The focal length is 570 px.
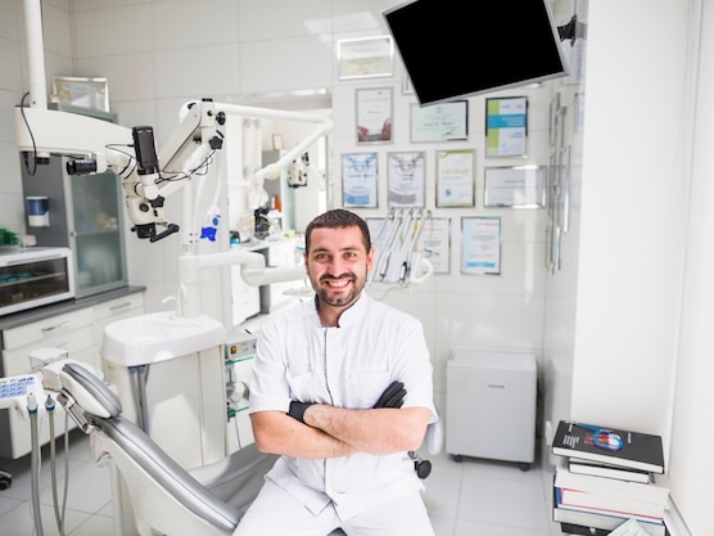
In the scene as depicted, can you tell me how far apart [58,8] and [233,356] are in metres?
2.90

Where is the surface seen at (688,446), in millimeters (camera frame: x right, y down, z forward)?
(965, 520, 1677)

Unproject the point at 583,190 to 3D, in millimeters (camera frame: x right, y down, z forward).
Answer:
(741, -252, 1876)

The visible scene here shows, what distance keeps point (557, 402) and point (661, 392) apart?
2.13 ft

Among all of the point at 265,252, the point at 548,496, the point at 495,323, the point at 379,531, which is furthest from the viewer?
the point at 265,252

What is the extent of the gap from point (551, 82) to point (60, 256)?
2992mm

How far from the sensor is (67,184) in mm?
3437

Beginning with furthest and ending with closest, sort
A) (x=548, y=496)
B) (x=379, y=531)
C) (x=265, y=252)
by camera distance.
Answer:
(x=265, y=252) > (x=548, y=496) > (x=379, y=531)

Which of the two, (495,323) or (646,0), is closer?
(646,0)

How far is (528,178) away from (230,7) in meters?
2.17

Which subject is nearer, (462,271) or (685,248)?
(685,248)

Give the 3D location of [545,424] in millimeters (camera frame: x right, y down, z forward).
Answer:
(1017, 848, 3096)

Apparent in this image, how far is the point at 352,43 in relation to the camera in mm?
3462

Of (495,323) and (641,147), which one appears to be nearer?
(641,147)

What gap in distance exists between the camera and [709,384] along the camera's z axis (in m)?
1.56

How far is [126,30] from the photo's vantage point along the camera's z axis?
151 inches

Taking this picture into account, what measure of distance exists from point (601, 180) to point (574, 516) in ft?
3.51

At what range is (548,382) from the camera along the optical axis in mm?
2967

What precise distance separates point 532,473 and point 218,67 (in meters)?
3.13

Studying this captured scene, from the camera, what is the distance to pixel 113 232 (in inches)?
154

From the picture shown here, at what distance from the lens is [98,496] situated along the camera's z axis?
9.42 ft

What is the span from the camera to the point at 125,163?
6.21 feet

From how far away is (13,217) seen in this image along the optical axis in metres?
3.50
